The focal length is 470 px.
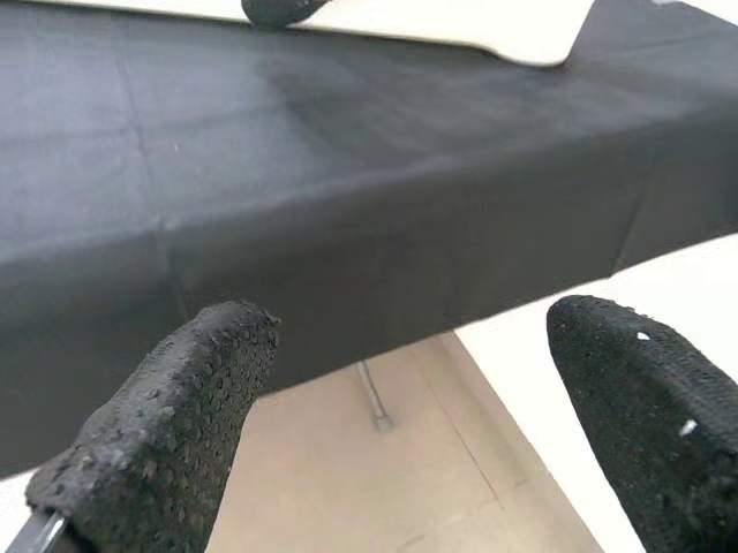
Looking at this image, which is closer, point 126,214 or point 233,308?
point 233,308

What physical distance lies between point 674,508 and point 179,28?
35.3 cm

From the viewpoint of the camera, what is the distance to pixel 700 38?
384mm

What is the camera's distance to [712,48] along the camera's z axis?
369mm

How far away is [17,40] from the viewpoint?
27.3 cm

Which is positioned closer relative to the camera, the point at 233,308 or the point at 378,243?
the point at 233,308

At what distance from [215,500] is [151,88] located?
0.248 meters

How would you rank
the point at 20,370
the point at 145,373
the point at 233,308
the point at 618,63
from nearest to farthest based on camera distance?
the point at 145,373
the point at 233,308
the point at 20,370
the point at 618,63

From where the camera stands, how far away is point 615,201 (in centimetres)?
29.0

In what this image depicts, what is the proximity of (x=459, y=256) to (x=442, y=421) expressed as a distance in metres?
0.685

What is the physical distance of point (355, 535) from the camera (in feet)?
2.492

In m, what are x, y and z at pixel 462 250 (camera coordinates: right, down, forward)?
(0.051, -0.015, 0.259)

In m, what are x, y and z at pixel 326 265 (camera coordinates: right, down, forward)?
(-0.021, -0.006, 0.223)

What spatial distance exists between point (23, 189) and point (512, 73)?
0.937ft

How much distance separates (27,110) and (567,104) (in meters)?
0.299

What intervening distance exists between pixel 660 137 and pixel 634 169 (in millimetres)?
25

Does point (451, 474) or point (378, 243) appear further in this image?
point (451, 474)

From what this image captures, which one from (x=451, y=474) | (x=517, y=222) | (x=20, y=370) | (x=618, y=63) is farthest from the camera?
(x=451, y=474)

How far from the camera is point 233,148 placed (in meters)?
0.229

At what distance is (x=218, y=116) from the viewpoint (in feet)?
0.803

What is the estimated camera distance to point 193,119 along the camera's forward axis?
0.242m

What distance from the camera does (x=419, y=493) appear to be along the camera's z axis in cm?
80.8

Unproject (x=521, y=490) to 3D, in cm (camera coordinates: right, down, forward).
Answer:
(26.7, 37.4, 82.9)
